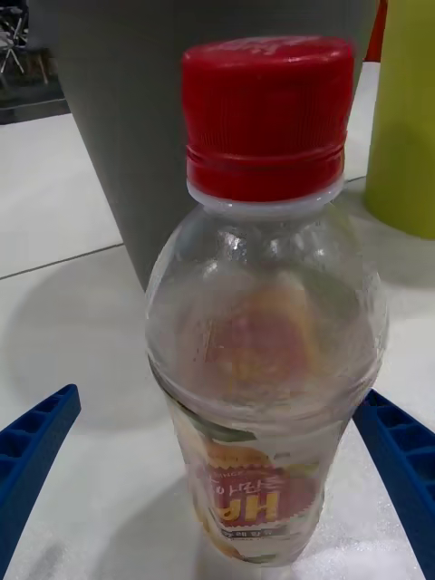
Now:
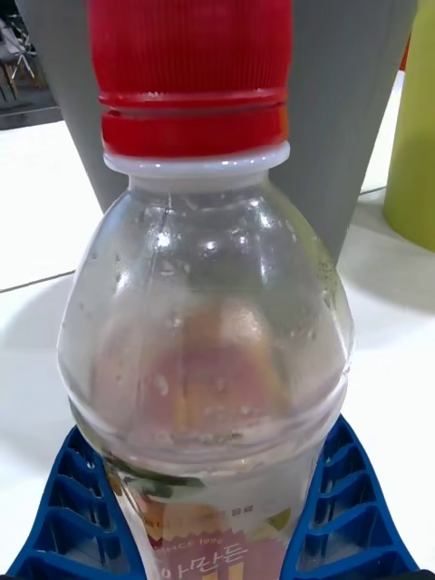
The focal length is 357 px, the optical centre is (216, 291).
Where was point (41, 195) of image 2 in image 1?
[39, 187]
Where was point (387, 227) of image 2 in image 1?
[368, 213]
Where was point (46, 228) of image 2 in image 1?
[46, 218]
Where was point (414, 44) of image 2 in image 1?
[387, 42]
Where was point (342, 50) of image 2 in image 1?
hidden
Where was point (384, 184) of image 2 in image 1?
[367, 173]
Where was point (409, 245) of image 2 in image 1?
[387, 229]
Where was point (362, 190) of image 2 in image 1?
[346, 179]
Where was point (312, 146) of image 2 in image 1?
hidden
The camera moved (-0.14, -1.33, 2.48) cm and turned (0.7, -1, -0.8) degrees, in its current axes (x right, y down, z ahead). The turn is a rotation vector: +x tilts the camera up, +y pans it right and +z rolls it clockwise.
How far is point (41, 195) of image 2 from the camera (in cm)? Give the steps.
Same point in image 1: (39, 187)
Lens distortion: small
Corrected for the turn = (39, 187) rotated by (-0.7, 1, 0.8) degrees = (49, 190)
Parallax in x = 49 − 41 = 8 px, too small to triangulate
Depth ≈ 49.2 cm
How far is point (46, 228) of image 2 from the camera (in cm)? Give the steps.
Same point in image 1: (46, 218)
Lens distortion: small
Corrected for the turn = (46, 218) rotated by (-0.7, 1, 0.8) degrees = (55, 221)
Parallax in x = 55 − 46 = 9 px, too small to triangulate
Depth ≈ 42.4 cm
